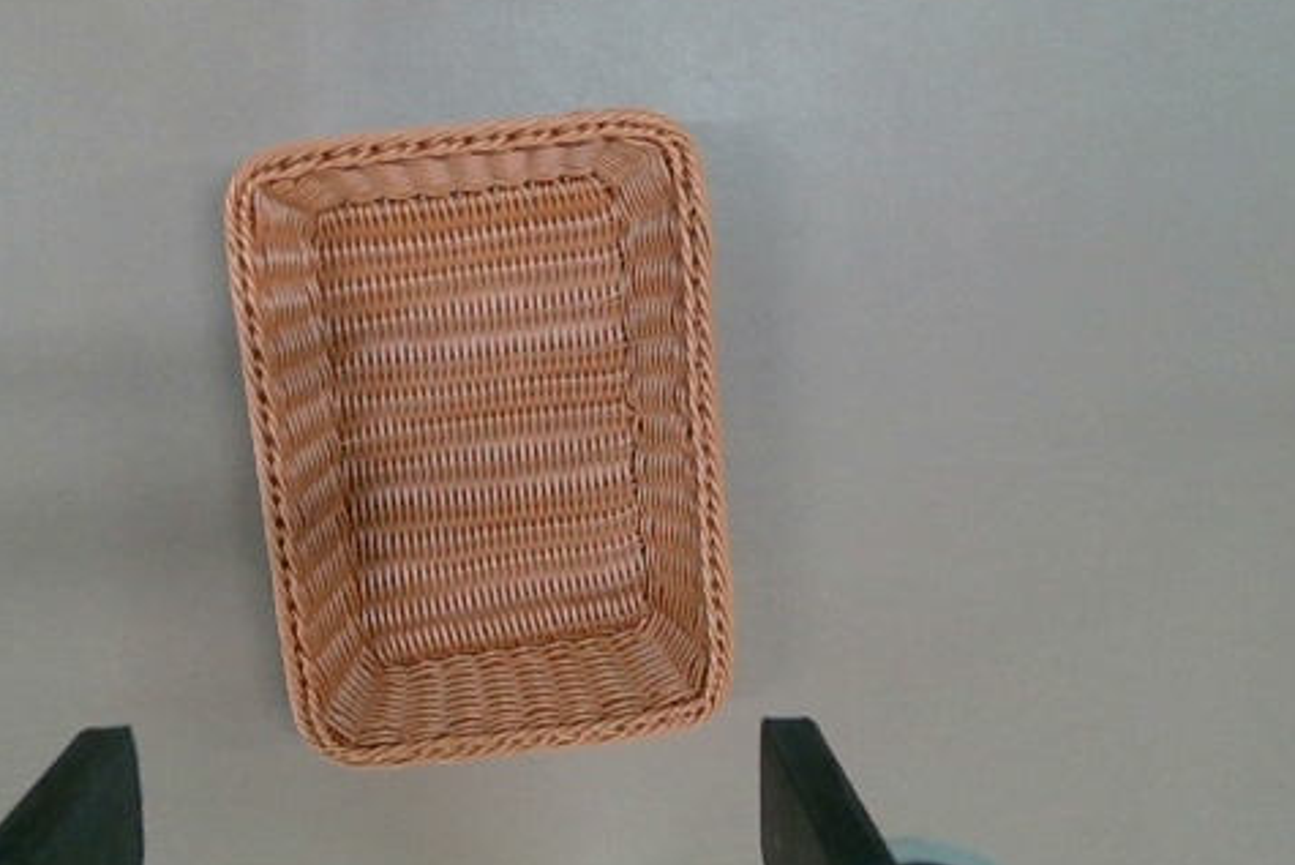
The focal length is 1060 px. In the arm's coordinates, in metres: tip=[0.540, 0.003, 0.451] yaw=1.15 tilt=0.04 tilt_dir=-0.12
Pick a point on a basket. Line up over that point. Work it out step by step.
Basket: at (475, 331)
Where the gripper would land: (487, 344)
Error right in the image ≈ -0.007 m
Error up in the image ≈ 0.008 m
Image right, in the arm's axes = (cos(yaw), sin(yaw)) = (cos(1.15), sin(1.15)) = (0.408, 0.913)
Image up, in the arm's axes = (-sin(yaw), cos(yaw)) = (-0.913, 0.408)
Move = error right · image right + error up · image up = -0.007 · (0.408, 0.913) + 0.008 · (-0.913, 0.408) = (-0.010, -0.003) m
Target = tip + move = (0.540, 0.003) + (-0.010, -0.003) = (0.530, 0.000) m
Distance to move = √((-0.010)² + (-0.003)²) = 0.010 m
Lined up to begin with (within 0.02 m)? 0.010 < 0.02, so yes
